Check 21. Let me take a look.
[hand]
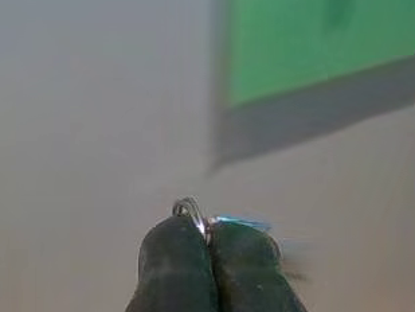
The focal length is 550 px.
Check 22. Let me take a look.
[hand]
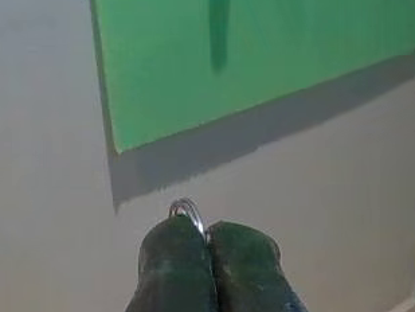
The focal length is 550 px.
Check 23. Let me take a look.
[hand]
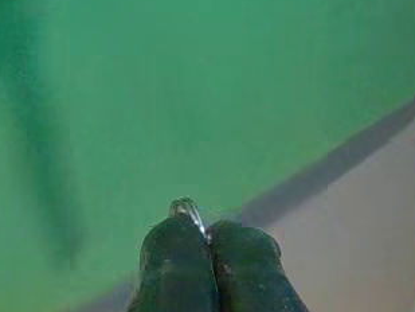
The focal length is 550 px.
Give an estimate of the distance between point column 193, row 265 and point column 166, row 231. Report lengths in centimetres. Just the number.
1.4
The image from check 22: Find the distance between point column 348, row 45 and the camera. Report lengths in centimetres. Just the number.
57.0
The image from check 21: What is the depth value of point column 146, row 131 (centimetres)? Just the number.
47.5
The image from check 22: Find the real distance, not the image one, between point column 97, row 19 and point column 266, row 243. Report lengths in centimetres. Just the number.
33.2
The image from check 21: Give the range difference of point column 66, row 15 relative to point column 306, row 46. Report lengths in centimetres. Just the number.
-12.3
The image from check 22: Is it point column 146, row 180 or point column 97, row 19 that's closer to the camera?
point column 97, row 19
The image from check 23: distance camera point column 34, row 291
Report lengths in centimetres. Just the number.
24.3
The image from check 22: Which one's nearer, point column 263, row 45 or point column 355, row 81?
point column 263, row 45
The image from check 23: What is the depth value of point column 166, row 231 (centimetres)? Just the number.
9.0
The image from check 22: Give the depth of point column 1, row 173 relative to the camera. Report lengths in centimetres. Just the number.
39.9
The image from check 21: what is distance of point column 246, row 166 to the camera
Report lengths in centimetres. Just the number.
56.4
